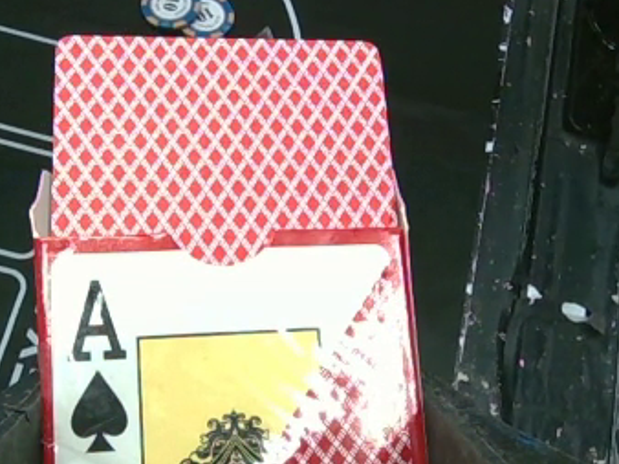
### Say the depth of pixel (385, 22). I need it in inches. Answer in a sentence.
From the lens, pixel (385, 22) is about 20.7 in away.

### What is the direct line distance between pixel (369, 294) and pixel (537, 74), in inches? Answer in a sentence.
distance from pixel (369, 294) to pixel (537, 74) is roughly 18.0 in

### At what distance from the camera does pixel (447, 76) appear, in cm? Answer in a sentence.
Pixel (447, 76) has a depth from the camera of 51.9 cm.

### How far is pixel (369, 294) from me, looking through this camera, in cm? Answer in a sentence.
The distance between the lens and pixel (369, 294) is 12.6 cm.

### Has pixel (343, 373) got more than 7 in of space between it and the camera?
No

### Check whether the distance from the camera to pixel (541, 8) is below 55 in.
Yes

